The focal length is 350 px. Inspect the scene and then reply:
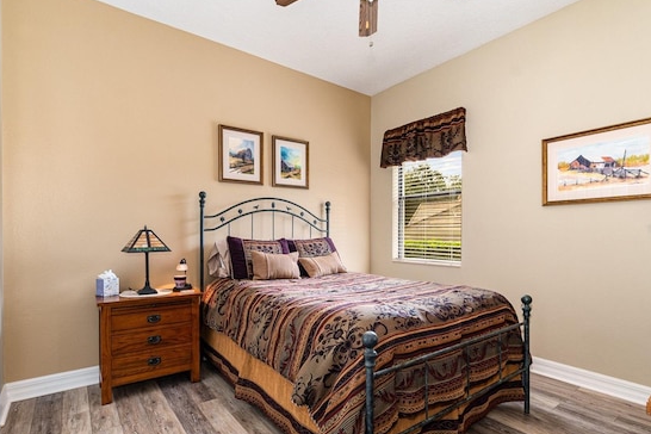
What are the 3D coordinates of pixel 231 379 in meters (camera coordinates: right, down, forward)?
(-0.67, 1.16, 2.45)

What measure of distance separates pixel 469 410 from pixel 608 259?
1.63 meters

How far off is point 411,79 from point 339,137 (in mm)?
1029

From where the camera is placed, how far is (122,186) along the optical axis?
2.75 metres

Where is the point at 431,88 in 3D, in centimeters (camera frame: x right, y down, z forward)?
(112, -137, 389)

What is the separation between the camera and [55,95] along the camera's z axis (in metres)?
2.50

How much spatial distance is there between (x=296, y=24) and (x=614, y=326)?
11.2 ft

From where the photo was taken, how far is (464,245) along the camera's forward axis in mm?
3569

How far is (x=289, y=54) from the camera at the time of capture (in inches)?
141

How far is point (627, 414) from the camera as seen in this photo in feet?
7.48

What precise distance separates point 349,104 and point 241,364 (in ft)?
10.7

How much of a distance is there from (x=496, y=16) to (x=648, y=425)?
3.05 metres

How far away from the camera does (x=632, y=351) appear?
254 cm

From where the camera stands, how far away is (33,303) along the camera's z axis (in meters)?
2.35

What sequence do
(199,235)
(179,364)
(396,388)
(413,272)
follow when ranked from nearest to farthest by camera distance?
(396,388), (179,364), (199,235), (413,272)

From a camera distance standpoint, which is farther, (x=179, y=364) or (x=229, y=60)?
(x=229, y=60)

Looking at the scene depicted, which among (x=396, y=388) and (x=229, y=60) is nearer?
(x=396, y=388)

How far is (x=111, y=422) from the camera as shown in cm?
200

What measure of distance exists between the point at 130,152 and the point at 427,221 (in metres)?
3.02

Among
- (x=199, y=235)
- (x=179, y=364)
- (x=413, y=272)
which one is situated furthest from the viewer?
(x=413, y=272)

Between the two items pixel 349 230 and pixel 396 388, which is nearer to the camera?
pixel 396 388

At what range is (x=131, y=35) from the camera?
2.86 meters

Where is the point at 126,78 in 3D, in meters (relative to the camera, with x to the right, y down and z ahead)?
(-1.61, -1.12, 2.81)
